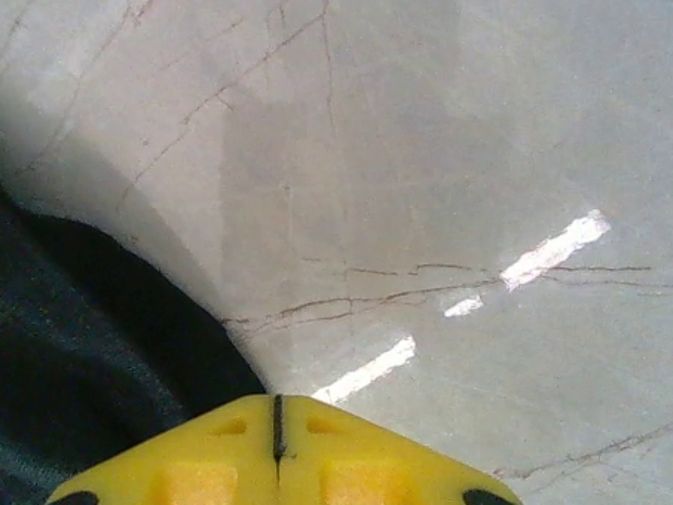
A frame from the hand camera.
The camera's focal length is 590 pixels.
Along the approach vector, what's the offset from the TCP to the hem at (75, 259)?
Approximately 2.4 centimeters

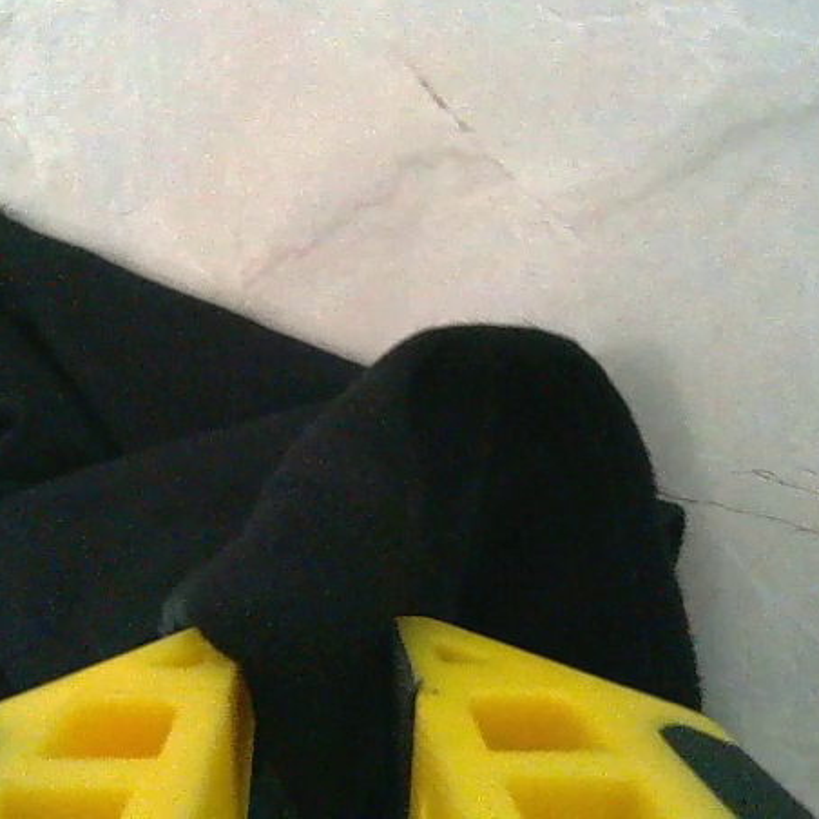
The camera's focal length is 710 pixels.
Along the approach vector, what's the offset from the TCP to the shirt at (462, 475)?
Approximately 2.5 centimeters

